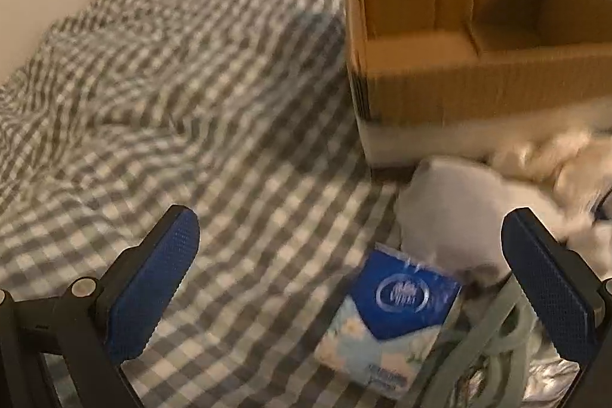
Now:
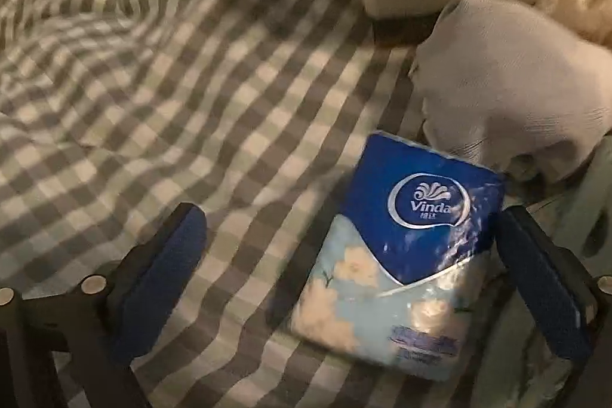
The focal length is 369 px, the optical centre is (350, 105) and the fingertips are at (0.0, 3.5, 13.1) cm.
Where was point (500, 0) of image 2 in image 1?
[457, 163]
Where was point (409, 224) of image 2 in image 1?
[387, 308]
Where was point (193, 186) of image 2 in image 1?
[243, 278]
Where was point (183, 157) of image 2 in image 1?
[233, 256]
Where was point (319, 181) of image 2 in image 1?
[328, 279]
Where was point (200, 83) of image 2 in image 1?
[245, 205]
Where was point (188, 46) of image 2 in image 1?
[235, 175]
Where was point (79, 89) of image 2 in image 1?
[152, 198]
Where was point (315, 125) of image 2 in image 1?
[326, 241]
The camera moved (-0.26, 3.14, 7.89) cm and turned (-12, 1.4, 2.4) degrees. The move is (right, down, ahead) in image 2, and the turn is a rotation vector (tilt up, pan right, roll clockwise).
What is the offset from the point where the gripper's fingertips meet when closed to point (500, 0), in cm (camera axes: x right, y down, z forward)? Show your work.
Match in image 1: (457, 163)
Lens distortion: too large to triangulate
Depth by eye ≈ 14.2 cm
Right of the camera ≈ 6.3 cm
Down from the camera ≈ -4.4 cm
From the fingertips = (right, down, depth) - fingertips = (6.3, -4.4, 14.2) - (0.0, 3.5, 13.1) = (6.3, -7.9, 1.1) cm
If I closed now, would that point be between the fingertips? no
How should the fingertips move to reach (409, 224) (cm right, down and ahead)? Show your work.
Match in image 1: (387, 308)
Lens distortion: too large to triangulate
Depth by eye ≈ 10.5 cm
Right of the camera ≈ 1.7 cm
Down from the camera ≈ 3.6 cm
From the fingertips = (right, down, depth) - fingertips = (1.7, 3.6, 10.5) - (0.0, 3.5, 13.1) = (1.7, 0.1, -2.6) cm
If I closed now, would that point be between the fingertips? maybe
